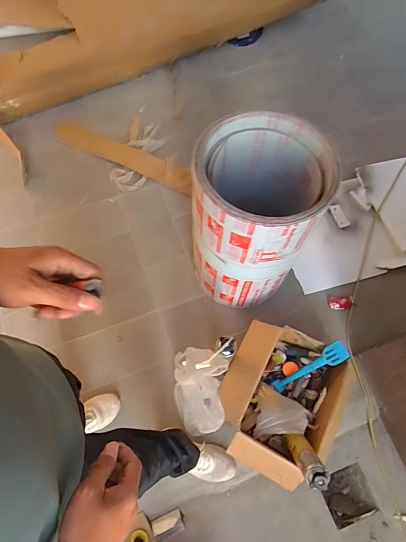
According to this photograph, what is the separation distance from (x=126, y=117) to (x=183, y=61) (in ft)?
1.593

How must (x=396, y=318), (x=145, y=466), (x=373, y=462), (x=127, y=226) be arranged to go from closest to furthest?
(x=145, y=466)
(x=373, y=462)
(x=396, y=318)
(x=127, y=226)

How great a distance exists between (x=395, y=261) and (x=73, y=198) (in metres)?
1.477

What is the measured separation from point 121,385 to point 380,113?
5.759 ft

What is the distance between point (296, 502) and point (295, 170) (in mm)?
1120

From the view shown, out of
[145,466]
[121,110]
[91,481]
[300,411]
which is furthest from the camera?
[121,110]

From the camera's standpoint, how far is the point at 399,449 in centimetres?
121.7

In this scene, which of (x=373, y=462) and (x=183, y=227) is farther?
(x=183, y=227)

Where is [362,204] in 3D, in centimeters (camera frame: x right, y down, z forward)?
(73.6, -30.9, 159.1)

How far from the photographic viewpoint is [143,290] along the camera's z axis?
56.32 inches

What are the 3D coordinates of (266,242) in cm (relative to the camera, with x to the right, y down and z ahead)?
(16.6, -7.5, 89.9)

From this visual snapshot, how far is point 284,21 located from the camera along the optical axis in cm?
204.4

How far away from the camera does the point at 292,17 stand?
2.042m

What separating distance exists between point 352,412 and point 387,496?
28.3 centimetres

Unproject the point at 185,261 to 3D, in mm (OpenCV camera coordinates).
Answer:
(-75, -40, 1497)

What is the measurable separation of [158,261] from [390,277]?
0.983 metres

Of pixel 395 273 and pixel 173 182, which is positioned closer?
pixel 395 273

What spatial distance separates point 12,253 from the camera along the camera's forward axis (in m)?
0.342

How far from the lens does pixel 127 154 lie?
1703 mm

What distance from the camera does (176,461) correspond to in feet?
3.401

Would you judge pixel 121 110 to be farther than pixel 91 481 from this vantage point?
Yes

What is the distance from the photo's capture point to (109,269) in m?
1.486

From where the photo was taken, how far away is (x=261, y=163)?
1081 mm
